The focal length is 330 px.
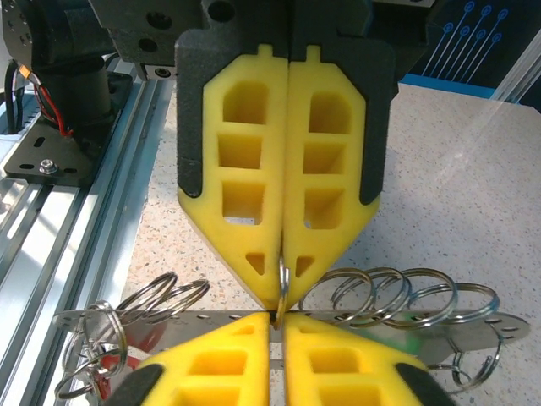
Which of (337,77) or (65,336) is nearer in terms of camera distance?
(337,77)

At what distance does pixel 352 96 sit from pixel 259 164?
0.094 feet

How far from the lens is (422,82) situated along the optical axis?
679 mm

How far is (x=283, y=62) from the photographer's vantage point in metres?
0.078

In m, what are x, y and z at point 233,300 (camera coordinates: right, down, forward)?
(-0.029, 0.072, 0.253)

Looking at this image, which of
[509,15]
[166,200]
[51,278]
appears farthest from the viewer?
[509,15]

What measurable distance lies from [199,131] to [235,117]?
0.038 feet

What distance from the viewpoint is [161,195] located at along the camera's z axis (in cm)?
30.9

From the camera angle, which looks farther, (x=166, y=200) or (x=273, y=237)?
(x=166, y=200)

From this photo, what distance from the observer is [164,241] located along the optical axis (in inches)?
10.88

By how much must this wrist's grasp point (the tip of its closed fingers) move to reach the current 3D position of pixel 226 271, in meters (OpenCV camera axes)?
(-0.038, 0.019, 0.176)

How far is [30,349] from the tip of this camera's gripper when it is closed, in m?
0.196

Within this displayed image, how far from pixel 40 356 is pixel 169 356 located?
194 millimetres

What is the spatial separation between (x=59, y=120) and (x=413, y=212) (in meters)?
0.376

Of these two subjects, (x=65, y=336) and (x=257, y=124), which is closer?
(x=257, y=124)

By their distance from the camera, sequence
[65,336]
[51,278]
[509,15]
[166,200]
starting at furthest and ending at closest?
[509,15], [166,200], [51,278], [65,336]

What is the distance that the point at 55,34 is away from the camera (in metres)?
0.249

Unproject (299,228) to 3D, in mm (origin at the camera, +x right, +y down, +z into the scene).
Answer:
(7, 6, 82)

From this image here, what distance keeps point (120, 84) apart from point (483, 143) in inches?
21.17

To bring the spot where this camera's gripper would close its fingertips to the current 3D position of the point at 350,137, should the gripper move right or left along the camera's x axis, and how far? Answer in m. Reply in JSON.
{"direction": "right", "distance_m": 0.018}

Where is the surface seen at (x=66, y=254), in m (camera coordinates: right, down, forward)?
(-0.158, 0.037, 0.252)

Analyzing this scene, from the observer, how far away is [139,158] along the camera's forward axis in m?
0.345

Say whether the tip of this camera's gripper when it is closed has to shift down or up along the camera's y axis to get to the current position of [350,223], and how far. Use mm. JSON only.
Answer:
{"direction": "up", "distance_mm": 30}

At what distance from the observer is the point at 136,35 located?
0.313ft

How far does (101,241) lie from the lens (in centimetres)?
26.9

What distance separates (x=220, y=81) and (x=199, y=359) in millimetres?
62

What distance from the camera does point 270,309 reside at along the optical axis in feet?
0.287
